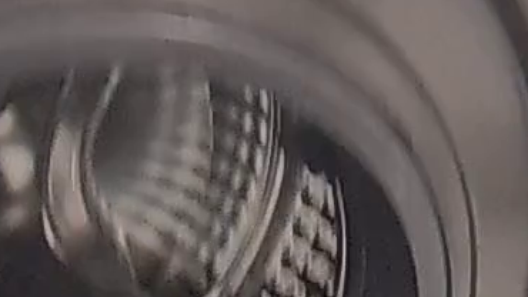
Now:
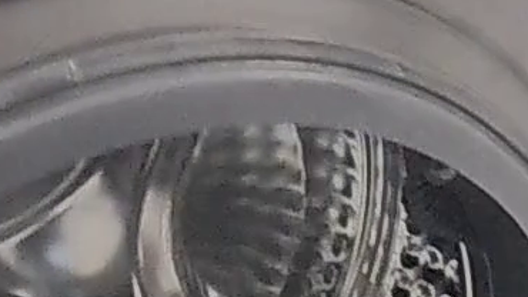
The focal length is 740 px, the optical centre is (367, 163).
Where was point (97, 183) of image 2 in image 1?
[9, 120]
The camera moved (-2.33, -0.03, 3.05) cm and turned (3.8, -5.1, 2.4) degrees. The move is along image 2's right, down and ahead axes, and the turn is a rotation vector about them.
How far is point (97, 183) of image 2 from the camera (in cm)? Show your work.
In image 1: (9, 120)
Lens distortion: too large to triangulate
Estimated depth ~ 43.3 cm
